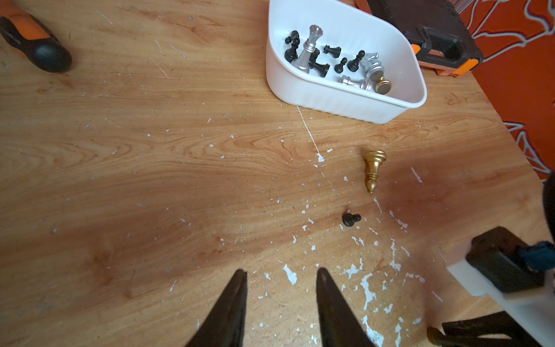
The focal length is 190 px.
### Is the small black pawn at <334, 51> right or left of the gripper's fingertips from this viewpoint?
right

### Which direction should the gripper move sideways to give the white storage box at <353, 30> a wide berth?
left

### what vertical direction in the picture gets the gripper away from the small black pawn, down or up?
down

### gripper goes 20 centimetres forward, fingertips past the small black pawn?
no

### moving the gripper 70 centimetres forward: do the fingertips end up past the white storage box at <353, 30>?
yes

